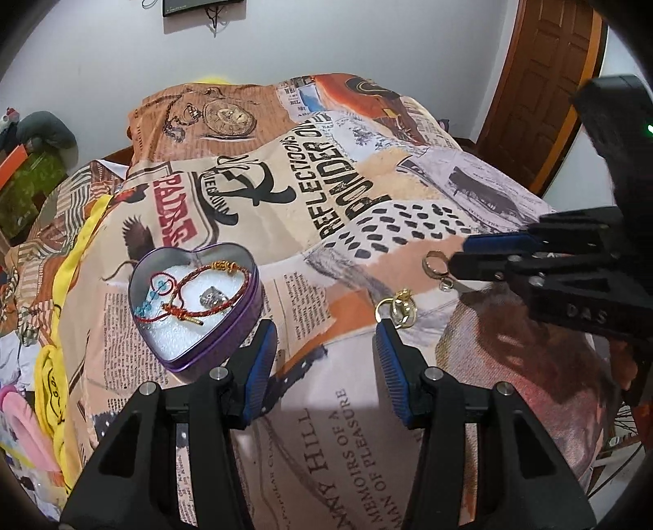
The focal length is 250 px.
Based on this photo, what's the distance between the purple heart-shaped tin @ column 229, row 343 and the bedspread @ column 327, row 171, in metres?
0.218 meters
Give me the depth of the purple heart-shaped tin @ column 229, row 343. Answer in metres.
0.148 meters
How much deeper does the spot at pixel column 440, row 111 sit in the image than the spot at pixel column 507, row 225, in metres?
1.314 meters
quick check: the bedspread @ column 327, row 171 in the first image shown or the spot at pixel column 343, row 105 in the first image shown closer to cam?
the bedspread @ column 327, row 171 in the first image shown
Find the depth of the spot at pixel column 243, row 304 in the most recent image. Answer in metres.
0.151 meters
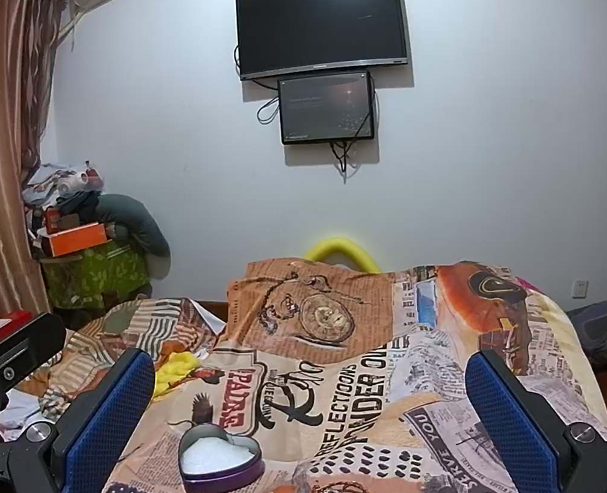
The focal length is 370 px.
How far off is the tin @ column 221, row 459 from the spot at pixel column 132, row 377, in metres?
0.351 meters
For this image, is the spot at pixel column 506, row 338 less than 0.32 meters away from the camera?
no
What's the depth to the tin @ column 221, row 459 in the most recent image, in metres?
0.374 meters
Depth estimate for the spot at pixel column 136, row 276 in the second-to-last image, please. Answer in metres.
0.150 meters
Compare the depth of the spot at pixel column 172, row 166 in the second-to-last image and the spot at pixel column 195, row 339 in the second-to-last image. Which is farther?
the spot at pixel column 172, row 166 in the second-to-last image
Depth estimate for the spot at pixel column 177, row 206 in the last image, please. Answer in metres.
1.832 meters
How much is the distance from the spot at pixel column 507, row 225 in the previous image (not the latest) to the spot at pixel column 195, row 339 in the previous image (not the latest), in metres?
0.318 meters
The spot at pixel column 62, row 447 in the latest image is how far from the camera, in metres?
0.062 meters
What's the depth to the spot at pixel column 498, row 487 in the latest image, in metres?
0.275 meters
